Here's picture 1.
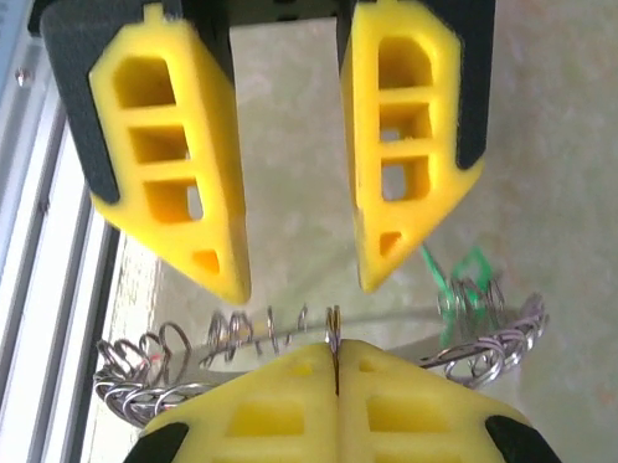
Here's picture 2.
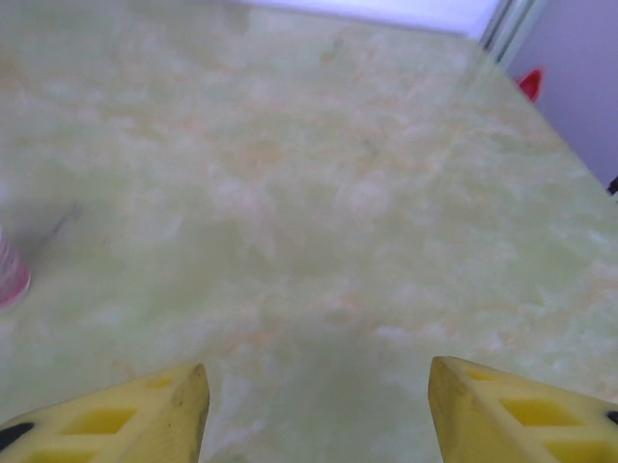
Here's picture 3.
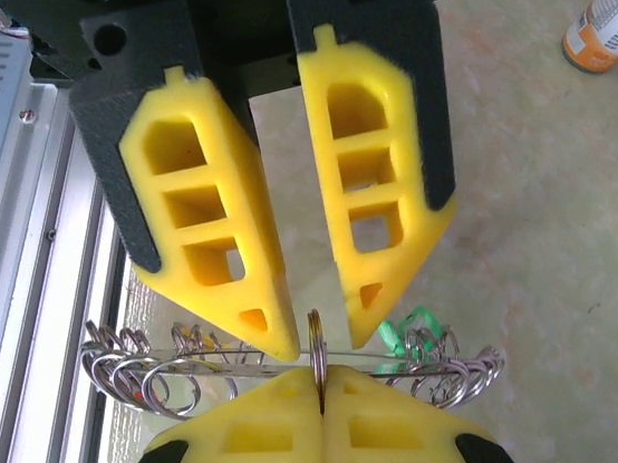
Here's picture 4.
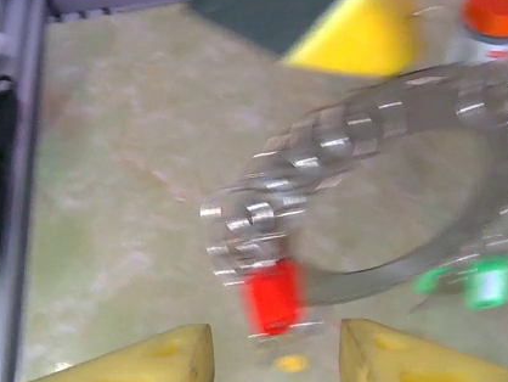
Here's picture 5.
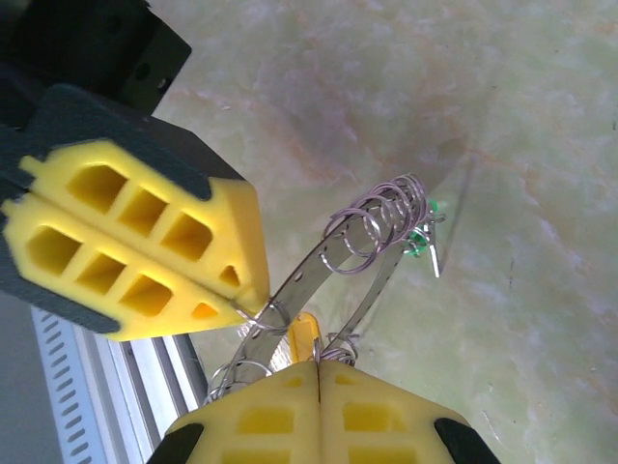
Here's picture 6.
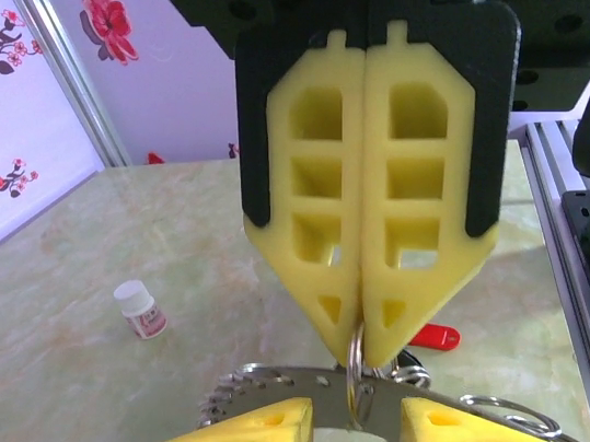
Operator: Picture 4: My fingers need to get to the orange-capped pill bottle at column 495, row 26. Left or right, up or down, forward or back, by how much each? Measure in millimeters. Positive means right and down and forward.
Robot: (171, -14, 297)
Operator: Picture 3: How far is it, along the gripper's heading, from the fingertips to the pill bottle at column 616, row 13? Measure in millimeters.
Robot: 311
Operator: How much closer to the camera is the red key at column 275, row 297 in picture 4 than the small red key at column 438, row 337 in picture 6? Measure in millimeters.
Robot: 155
